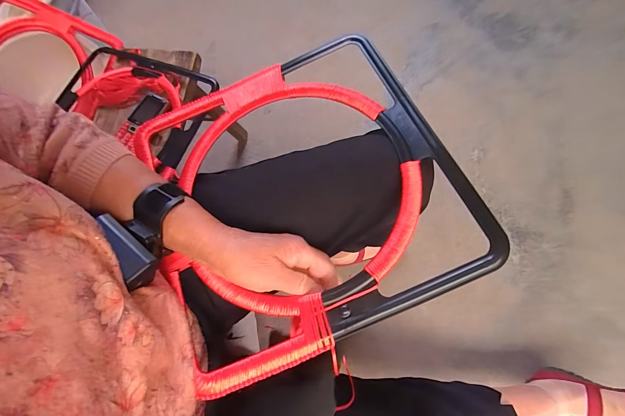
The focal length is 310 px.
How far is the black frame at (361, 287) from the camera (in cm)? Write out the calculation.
Opposite edges: (195, 372), (509, 238)
Physical size ≈ 37.3 cm
Size in pixels = √((509 − 195)² + (372 − 238)²) = 341 px
Depth = focal length × physical size / size in pixels = 310 × 37.3 / 341 = 33.9 cm
